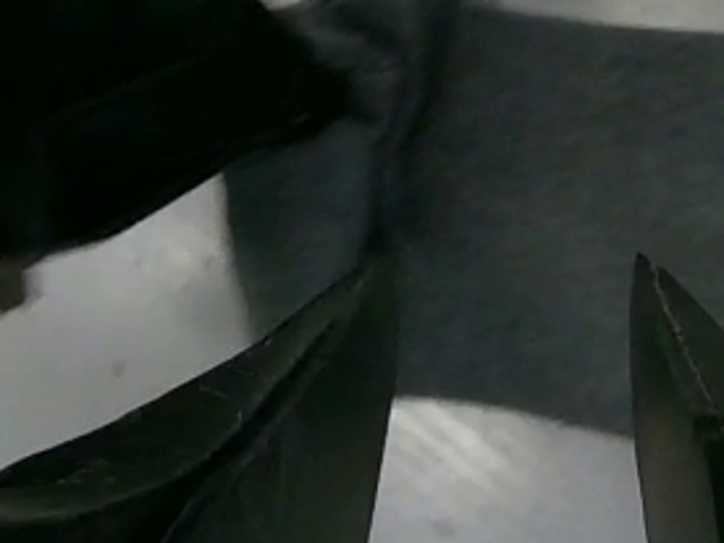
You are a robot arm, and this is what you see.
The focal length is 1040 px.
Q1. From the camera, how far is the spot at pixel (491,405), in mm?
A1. Approximately 221 mm

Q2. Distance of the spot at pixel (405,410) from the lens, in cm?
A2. Approximately 23.1 cm

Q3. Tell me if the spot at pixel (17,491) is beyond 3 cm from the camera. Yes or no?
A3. Yes

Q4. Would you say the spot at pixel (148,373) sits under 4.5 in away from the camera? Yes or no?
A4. No

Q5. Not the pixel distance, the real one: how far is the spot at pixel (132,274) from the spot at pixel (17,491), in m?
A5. Approximately 0.189 m

